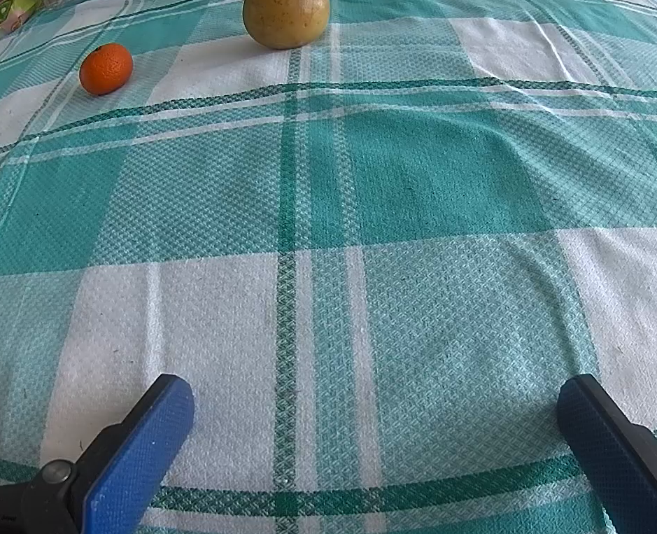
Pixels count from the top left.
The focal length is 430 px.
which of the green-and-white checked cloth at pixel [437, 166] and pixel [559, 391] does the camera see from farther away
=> The green-and-white checked cloth at pixel [437, 166] is more distant.
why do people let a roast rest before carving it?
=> resting lets the juices settle back into the meat so less runs out when it's cut.
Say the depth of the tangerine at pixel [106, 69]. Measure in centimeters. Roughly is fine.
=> It's about 21 centimetres away.
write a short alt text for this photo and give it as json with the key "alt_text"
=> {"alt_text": "open blue-padded gripper over a checked cloth with fruit at the far end"}
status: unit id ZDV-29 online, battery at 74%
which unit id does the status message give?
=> the unit id is ZDV-29.
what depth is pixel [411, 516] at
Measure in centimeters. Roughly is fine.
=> Approximately 9 centimetres.
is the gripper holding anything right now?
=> no, nothing between its jaws
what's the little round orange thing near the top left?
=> a small mandarin or tangerine
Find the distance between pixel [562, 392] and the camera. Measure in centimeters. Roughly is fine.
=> Looks like 10 centimetres.
